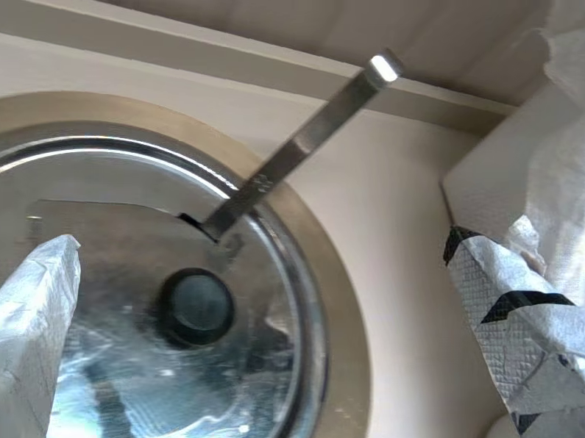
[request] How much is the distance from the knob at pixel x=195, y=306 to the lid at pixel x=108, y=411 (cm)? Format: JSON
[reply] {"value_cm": 6.8}
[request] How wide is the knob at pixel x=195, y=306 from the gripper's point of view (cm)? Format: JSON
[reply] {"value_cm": 4.2}
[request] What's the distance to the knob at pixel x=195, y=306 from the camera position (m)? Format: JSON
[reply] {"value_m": 0.253}
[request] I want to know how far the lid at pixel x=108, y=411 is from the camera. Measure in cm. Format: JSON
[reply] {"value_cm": 22.7}
